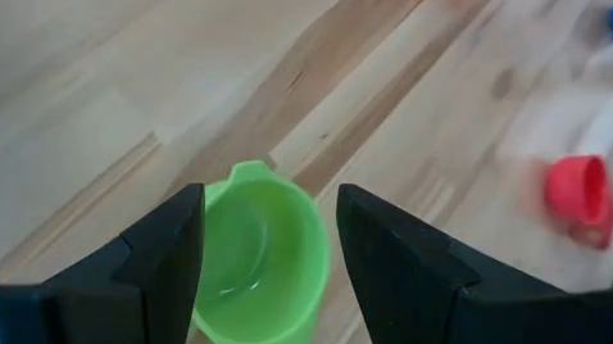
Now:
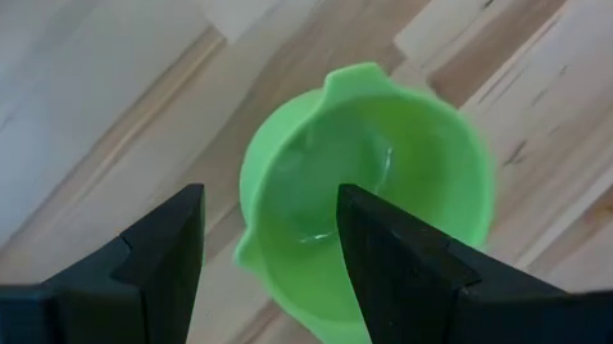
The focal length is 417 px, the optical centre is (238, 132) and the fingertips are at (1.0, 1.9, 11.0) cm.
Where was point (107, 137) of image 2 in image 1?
[64, 209]
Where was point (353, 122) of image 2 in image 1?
[245, 205]
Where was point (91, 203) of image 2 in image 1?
[41, 263]
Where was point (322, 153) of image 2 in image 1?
[223, 226]
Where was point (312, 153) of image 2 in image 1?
[216, 227]
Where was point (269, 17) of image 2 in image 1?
[192, 131]
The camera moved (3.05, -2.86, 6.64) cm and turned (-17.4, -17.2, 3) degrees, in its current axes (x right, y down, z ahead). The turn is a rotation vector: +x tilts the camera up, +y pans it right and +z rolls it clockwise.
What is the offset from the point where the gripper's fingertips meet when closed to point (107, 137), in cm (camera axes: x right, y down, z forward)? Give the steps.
In image 1: (64, 209)
Lens distortion: small
Without the rotation = (64, 209) rotated by (17.4, 17.2, -3) degrees = (201, 85)
Parallax in x = 201 - 107 = 94 px
Pixels from centre = 201 - 238 = -37 px
Depth = (focal length * move right - pixels from centre * move ahead) / parallax = (417 * 3.05 - (-37) * 6.64) / 94 = (1271.85 - (-245.68)) / 94 = 1517.53 / 94 = 16.1 cm
Right of the camera = (x - centre x) * depth / focal length = (107 - 238) * 16.1 / 417 = -5.1 cm
Down from the camera = (y - centre y) * depth / focal length = (137 - 132) * 16.1 / 417 = 0.2 cm
From the fingertips = (right, down, depth) - fingertips = (-5.1, 0.2, 16.1) - (1.0, 1.9, 11.0) = (-6.1, -1.7, 5.1) cm
Between the fingers? no
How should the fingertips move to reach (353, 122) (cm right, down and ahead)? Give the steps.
In image 1: (245, 205)
Lens distortion: small
Without the rotation = (245, 205) rotated by (17.4, 17.2, -3) degrees = (376, 73)
Parallax in y = 73 - 122 = -49 px
Pixels from centre = 73 - 132 = -59 px
Depth = (focal length * move down - pixels from centre * move ahead) / parallax = (417 * (-2.86) - (-59) * 6.64) / (-49) = (-1192.62 - (-391.76)) / (-49) = -800.86 / (-49) = 16.3 cm
Right of the camera = (x - centre x) * depth / focal length = (353 - 238) * 16.3 / 417 = 4.5 cm
Down from the camera = (y - centre y) * depth / focal length = (122 - 132) * 16.3 / 417 = -0.4 cm
From the fingertips = (right, down, depth) - fingertips = (4.5, -0.4, 16.3) - (1.0, 1.9, 11.0) = (3.5, -2.3, 5.3) cm
Between the fingers? no
